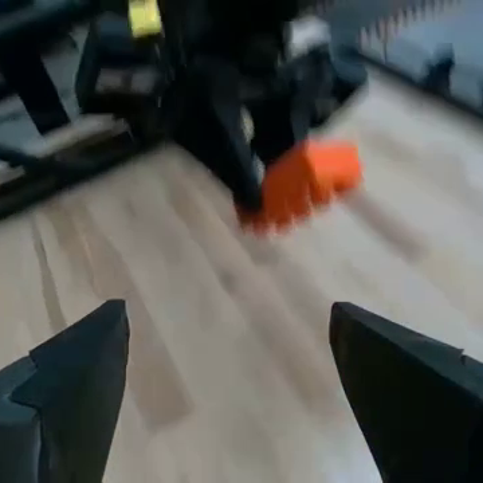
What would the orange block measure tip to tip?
About 0.070 meters.
